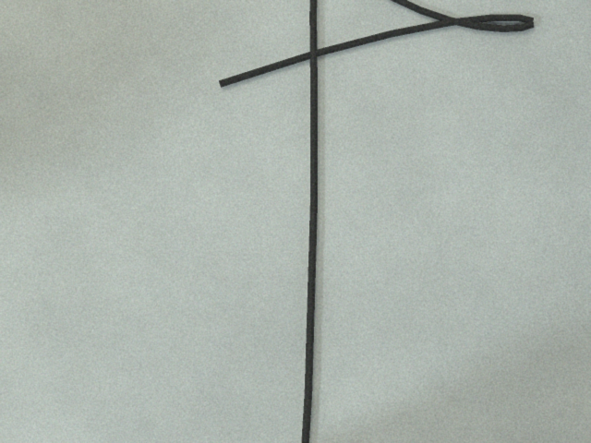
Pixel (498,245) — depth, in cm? Approx. 50.5 centimetres.
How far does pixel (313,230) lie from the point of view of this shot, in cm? Approx. 50.1 centimetres.
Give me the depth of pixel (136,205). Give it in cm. Approx. 50.4 centimetres.
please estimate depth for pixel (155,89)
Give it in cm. Approx. 51.7 centimetres.
